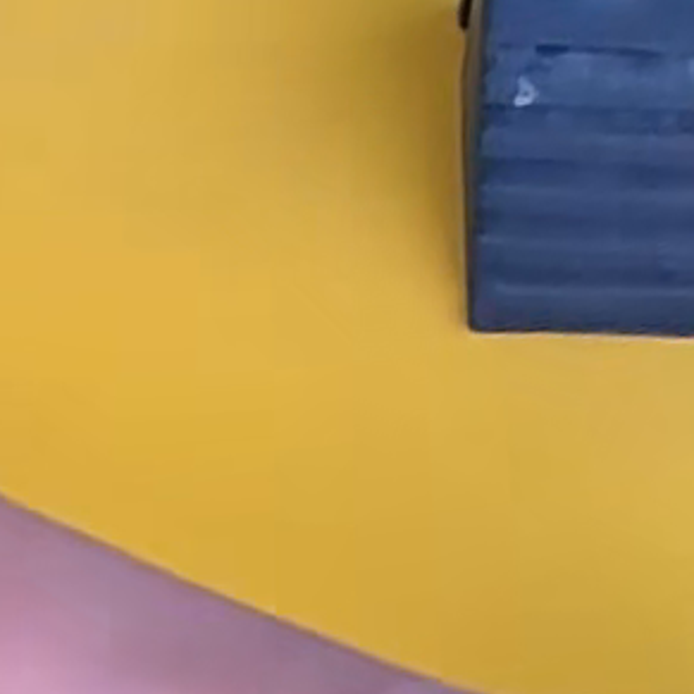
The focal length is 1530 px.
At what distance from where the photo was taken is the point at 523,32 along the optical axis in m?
0.533

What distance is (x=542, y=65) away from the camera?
0.534 m

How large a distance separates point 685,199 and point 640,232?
0.068ft

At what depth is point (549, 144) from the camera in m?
0.534

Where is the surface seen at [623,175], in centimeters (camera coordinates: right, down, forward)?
(9.8, -6.1, 53.2)

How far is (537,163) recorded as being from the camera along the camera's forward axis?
532 mm

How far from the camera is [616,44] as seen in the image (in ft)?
1.757

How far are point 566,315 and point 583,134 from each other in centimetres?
6.7

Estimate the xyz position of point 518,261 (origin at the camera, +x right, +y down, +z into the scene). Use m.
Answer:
(0.059, -0.030, 0.523)

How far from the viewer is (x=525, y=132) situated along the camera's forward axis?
53.3 centimetres

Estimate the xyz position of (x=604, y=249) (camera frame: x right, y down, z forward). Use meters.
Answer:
(0.089, -0.034, 0.524)

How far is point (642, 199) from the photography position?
52.9 centimetres

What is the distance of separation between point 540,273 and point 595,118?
0.062 meters

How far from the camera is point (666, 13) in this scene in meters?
0.536

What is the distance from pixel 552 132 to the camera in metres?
0.534
